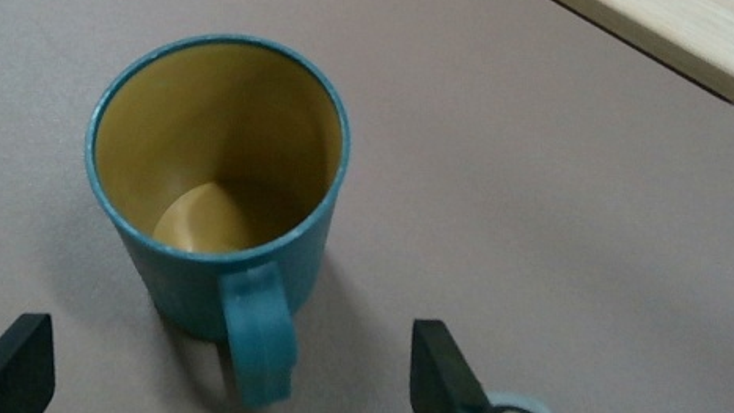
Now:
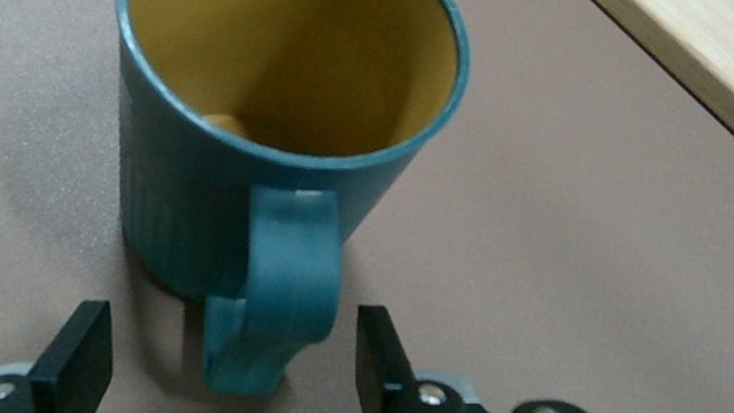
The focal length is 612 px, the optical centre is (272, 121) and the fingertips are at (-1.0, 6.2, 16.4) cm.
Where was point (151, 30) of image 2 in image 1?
[125, 161]
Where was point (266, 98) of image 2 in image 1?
[233, 162]
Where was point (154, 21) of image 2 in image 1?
[125, 153]
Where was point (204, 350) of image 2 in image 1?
[235, 379]
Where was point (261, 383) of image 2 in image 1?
[279, 395]
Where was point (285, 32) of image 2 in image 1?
[226, 117]
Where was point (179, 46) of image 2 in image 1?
[153, 154]
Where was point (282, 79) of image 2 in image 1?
[239, 146]
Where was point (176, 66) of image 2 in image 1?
[157, 165]
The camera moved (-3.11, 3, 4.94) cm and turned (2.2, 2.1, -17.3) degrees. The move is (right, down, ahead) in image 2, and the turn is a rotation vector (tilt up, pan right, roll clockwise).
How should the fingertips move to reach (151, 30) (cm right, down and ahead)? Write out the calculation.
In image 1: (125, 161)
Lens distortion: small
With the camera's turn undone = (125, 161) rotated by (-2.2, -2.1, 17.3) degrees = (92, 135)
Shift in y = 135 - 30 = 105 px
Pixels from centre = 135 - 121 = 14 px
Depth = (focal length * move down - pixels from centre * move ahead) / shift = (612 * 3 - 14 * 4.94) / 105 = (1836 - 69.16) / 105 = 1766.84 / 105 = 16.8 cm
Right of the camera = (x - centre x) * depth / focal length = (151 - 272) * 16.8 / 612 = -3.3 cm
Down from the camera = (y - centre y) * depth / focal length = (30 - 121) * 16.8 / 612 = -2.5 cm
From the fingertips = (right, down, depth) - fingertips = (-3.3, -2.5, 16.8) - (-1.0, 6.2, 16.4) = (-2.3, -8.7, 0.4) cm
Between the fingers? no
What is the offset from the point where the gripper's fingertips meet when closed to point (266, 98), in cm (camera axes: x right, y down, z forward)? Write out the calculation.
In image 1: (233, 162)
Lens distortion: small
With the camera's turn undone = (233, 162) rotated by (-2.2, -2.1, 17.3) degrees = (197, 169)
Shift in y = 169 - 98 = 71 px
Pixels from centre = 169 - 121 = 48 px
Depth = (focal length * move down - pixels from centre * move ahead) / shift = (612 * 3 - 48 * 4.94) / 71 = (1836 - 237.12) / 71 = 1598.88 / 71 = 22.5 cm
Right of the camera = (x - centre x) * depth / focal length = (266 - 272) * 22.5 / 612 = -0.2 cm
Down from the camera = (y - centre y) * depth / focal length = (98 - 121) * 22.5 / 612 = -0.8 cm
From the fingertips = (right, down, depth) - fingertips = (-0.2, -0.8, 22.5) - (-1.0, 6.2, 16.4) = (0.8, -7.0, 6.1) cm
Between the fingers? no
